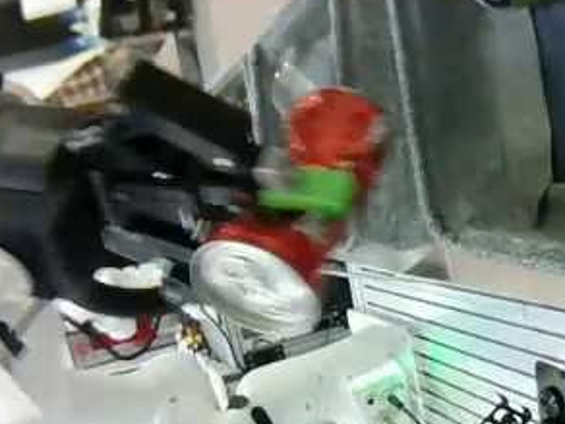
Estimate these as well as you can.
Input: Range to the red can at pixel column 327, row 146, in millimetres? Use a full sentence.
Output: The distance from the camera to the red can at pixel column 327, row 146 is 324 mm.
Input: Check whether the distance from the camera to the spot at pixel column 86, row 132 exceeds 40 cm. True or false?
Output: False
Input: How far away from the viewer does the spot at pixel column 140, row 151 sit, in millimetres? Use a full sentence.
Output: The camera sees the spot at pixel column 140, row 151 at a depth of 302 mm.
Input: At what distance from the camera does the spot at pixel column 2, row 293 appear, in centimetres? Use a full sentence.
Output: Along the camera's viewing axis, the spot at pixel column 2, row 293 is 30.1 cm out.
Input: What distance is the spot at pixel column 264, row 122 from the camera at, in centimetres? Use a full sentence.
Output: Relative to the camera, the spot at pixel column 264, row 122 sits at a depth of 75.9 cm.
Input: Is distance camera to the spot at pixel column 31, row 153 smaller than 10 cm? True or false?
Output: False
